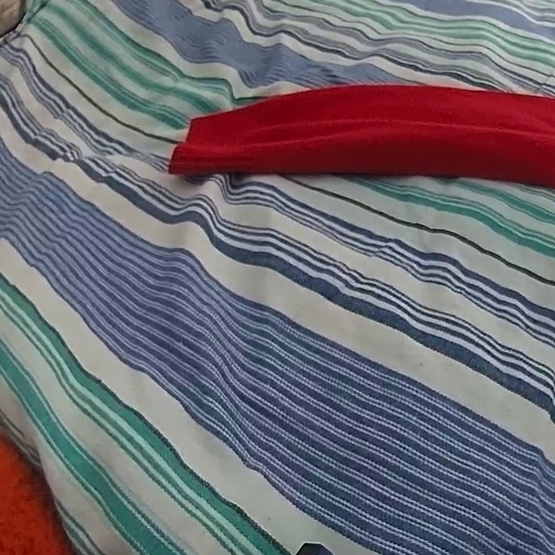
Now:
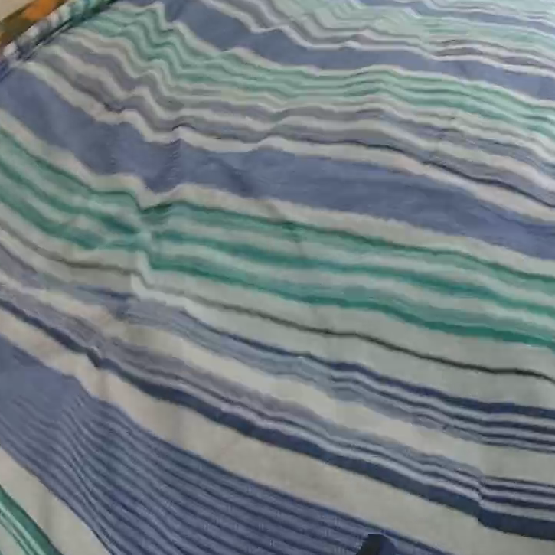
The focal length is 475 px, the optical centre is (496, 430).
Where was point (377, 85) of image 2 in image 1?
[479, 32]
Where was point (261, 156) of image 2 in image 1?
[363, 71]
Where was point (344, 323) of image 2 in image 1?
[437, 222]
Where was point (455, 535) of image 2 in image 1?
[528, 425]
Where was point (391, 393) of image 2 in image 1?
[478, 288]
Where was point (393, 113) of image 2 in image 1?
[495, 59]
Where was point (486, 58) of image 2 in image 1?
out of view
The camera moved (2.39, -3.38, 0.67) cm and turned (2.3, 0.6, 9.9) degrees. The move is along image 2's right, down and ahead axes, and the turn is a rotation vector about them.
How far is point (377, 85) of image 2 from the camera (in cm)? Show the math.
Same point in image 1: (479, 32)
Lens distortion: too large to triangulate
Depth by eye: about 29.9 cm
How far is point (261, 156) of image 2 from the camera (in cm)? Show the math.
Same point in image 1: (363, 71)
Lens distortion: too large to triangulate
Depth by eye: about 24.5 cm
